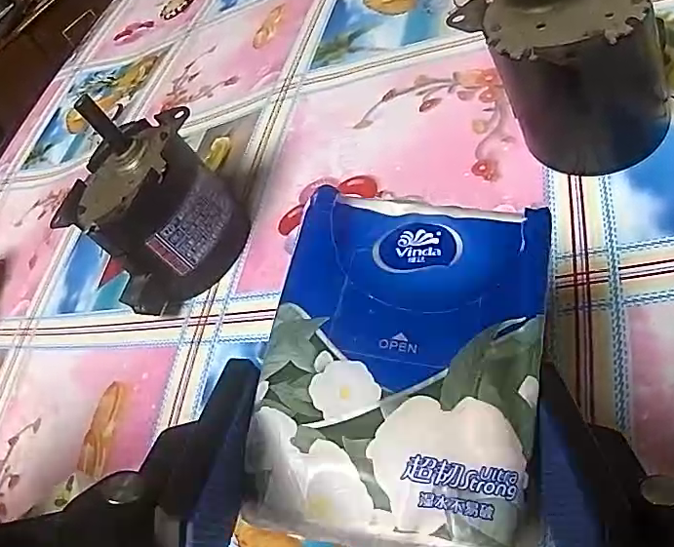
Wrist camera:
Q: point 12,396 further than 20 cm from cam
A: yes
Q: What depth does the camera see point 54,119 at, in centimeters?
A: 50.2 cm
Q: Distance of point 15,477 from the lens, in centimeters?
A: 25.6 cm
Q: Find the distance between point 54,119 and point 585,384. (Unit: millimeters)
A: 511 mm
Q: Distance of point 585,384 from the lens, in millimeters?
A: 156 mm
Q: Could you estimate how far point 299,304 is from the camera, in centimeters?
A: 12.0 cm
